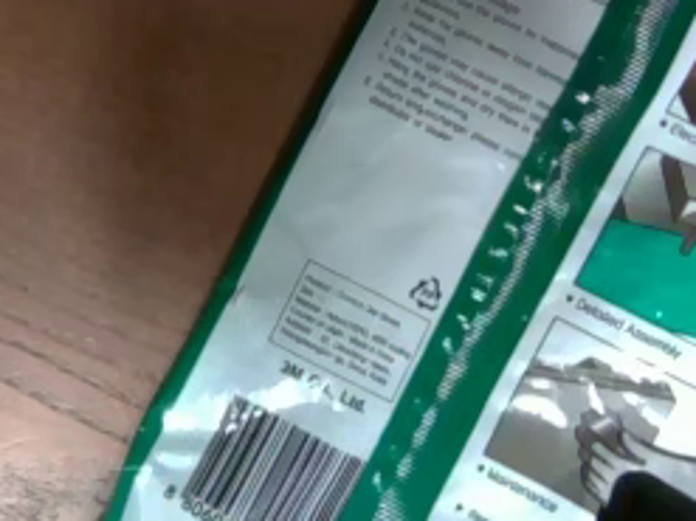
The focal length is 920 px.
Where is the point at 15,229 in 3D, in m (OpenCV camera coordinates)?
(-0.084, -0.008, 0.222)

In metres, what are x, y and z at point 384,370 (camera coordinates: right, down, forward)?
(0.008, 0.026, 0.228)

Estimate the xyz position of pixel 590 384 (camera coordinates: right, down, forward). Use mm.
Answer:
(57, 29, 234)

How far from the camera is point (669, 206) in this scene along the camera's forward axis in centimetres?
23.3

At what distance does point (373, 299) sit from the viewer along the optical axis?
22.8cm

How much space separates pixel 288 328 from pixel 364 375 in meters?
0.02

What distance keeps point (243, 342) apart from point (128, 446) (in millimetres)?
41

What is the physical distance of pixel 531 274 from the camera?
0.23 metres

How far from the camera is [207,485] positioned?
0.734ft

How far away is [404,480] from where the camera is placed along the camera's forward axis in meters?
0.23

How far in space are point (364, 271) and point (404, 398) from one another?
0.03 m

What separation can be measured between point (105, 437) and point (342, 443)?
0.06m

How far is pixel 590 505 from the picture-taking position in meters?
0.24

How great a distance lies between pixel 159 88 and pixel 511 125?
0.09 meters

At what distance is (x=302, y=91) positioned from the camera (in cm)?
23.3

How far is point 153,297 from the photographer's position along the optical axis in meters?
0.23

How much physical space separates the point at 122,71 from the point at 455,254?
0.09 metres

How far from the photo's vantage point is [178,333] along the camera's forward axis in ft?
0.76
